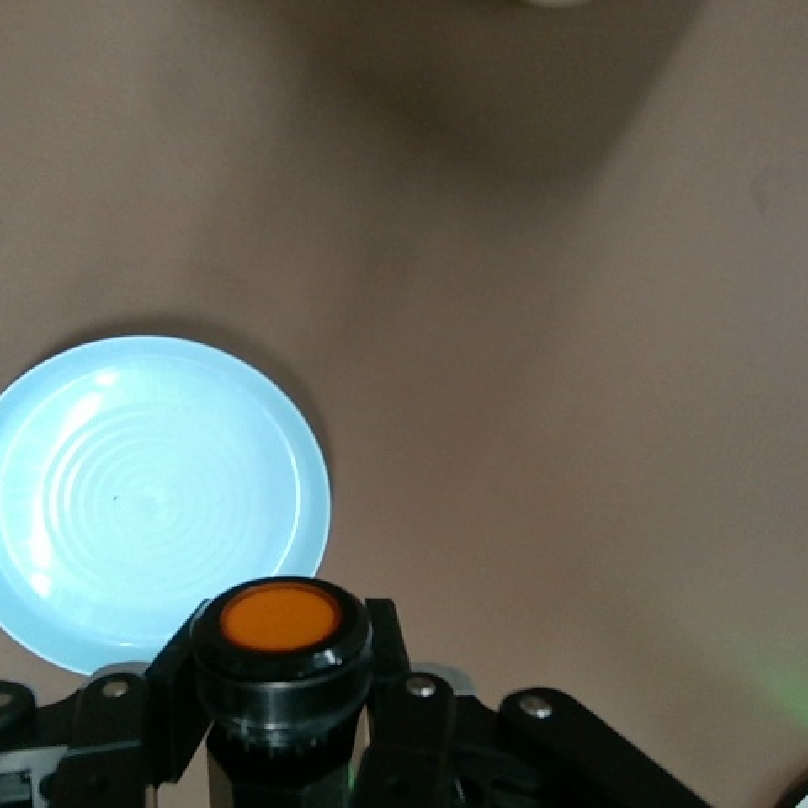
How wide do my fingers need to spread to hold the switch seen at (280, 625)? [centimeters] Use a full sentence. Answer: The true width of the switch seen at (280, 625) is 3.2 centimeters.
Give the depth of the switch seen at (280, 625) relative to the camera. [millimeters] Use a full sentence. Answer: The distance between the lens and the switch seen at (280, 625) is 126 millimeters.
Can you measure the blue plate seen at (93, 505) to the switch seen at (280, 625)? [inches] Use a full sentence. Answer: Measured point to point, the blue plate seen at (93, 505) and the switch seen at (280, 625) are 9.4 inches apart.
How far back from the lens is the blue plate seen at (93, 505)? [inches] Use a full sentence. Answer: The distance from the camera to the blue plate seen at (93, 505) is 13.2 inches.
